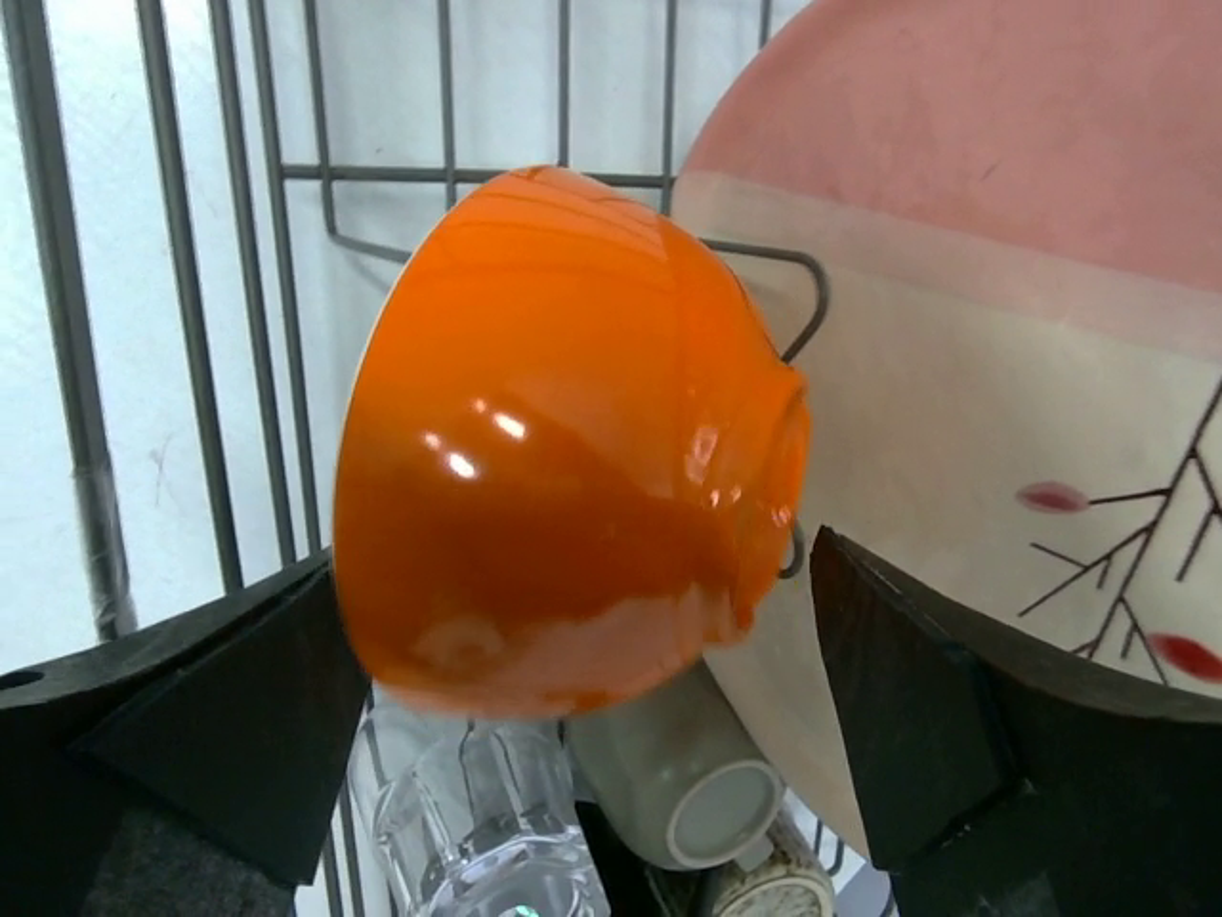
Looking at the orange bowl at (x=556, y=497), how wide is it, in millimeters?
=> About 81 mm
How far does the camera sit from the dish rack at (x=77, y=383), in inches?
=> About 3.7 in
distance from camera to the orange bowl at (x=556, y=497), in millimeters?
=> About 113 mm
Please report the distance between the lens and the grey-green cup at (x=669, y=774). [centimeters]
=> About 21.5 cm
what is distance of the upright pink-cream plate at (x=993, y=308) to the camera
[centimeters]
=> About 14.4 cm
